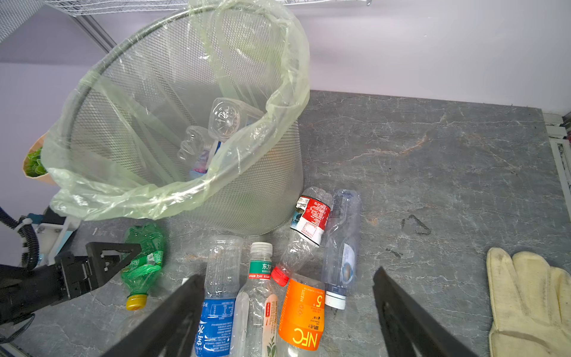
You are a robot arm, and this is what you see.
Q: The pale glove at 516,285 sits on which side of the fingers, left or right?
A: right
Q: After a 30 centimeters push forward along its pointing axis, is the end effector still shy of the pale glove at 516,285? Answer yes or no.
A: no
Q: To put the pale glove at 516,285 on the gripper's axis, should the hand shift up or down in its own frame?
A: down
